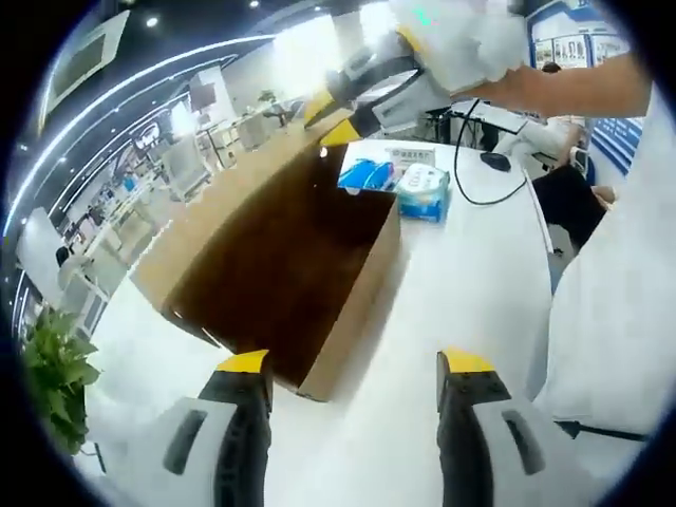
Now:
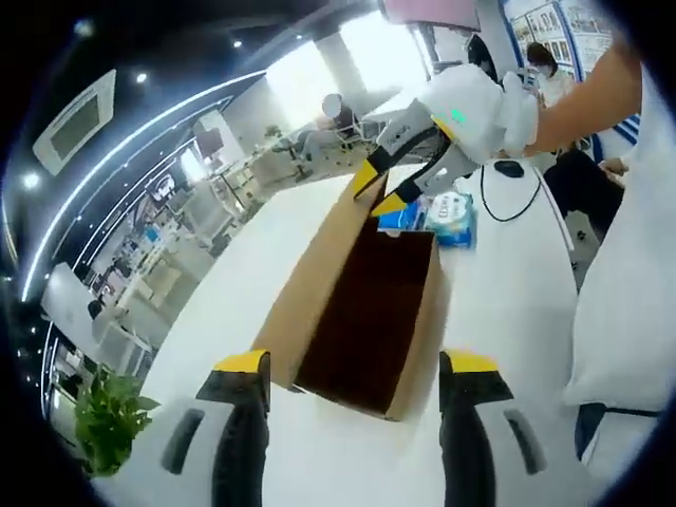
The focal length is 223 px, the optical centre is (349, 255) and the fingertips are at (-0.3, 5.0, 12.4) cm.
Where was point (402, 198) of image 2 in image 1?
[355, 126]
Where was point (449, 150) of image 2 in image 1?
[418, 79]
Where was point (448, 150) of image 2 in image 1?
[417, 81]
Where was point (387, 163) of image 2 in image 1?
[347, 90]
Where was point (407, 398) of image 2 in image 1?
[336, 376]
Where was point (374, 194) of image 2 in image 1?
[329, 128]
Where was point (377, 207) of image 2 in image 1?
[327, 135]
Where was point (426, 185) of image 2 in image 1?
[385, 115]
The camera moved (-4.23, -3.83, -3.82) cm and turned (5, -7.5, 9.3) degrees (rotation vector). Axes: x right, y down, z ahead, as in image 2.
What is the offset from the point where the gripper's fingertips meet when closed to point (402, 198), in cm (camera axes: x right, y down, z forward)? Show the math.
Same point in image 1: (355, 126)
Lens distortion: too large to triangulate
Estimated depth ≈ 21.5 cm
Right of the camera ≈ 5.4 cm
Down from the camera ≈ -5.8 cm
From the fingertips = (right, down, depth) - fingertips = (5.4, -5.8, 21.5) - (-0.3, 5.0, 12.4) = (5.7, -10.8, 9.1) cm
Would the fingertips close on that exact spot? no
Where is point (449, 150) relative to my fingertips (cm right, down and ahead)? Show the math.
Same point in image 1: (418, 79)
Lens distortion: too large to triangulate
Estimated depth ≈ 17.0 cm
Right of the camera ≈ 9.0 cm
Down from the camera ≈ -9.5 cm
From the fingertips = (right, down, depth) - fingertips = (9.0, -9.5, 17.0) - (-0.3, 5.0, 12.4) = (9.3, -14.5, 4.6) cm
Would the fingertips close on that exact spot? no
